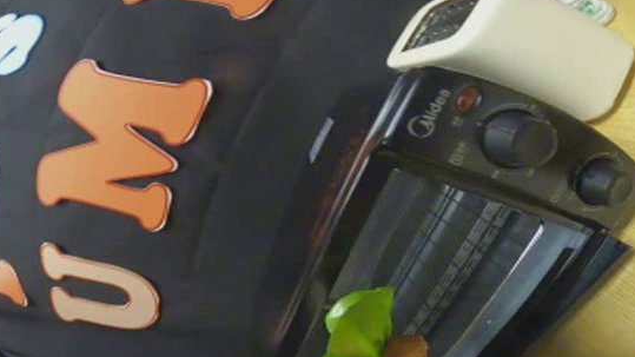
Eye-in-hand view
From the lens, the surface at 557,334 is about 21.2 cm away.
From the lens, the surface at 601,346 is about 17.1 cm away.
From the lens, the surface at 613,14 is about 26.6 cm away.
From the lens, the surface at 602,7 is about 26.2 cm away.
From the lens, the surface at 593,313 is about 19.1 cm away.
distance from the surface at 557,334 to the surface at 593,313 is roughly 3.5 cm
